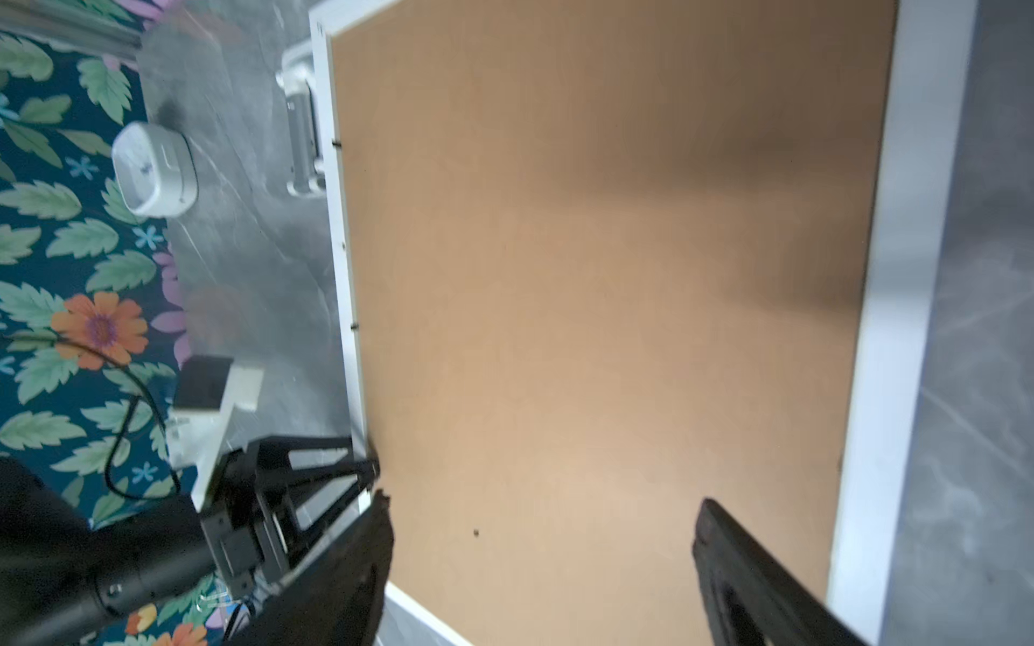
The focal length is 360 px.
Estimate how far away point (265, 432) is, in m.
0.462
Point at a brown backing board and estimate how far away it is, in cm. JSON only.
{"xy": [612, 164], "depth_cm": 17.5}
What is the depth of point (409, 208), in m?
0.246
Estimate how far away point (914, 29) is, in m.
0.119
